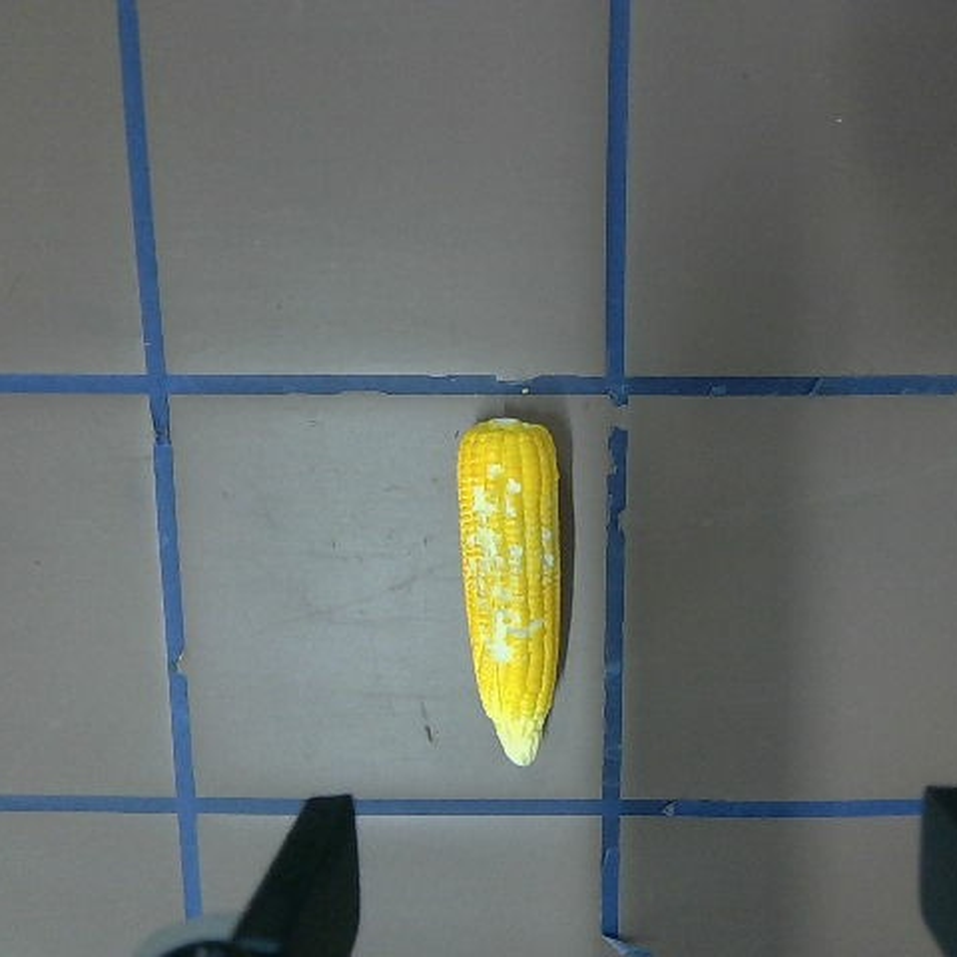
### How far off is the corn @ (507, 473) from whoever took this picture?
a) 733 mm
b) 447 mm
b)

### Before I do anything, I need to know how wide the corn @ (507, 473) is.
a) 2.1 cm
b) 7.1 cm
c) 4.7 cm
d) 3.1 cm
c)

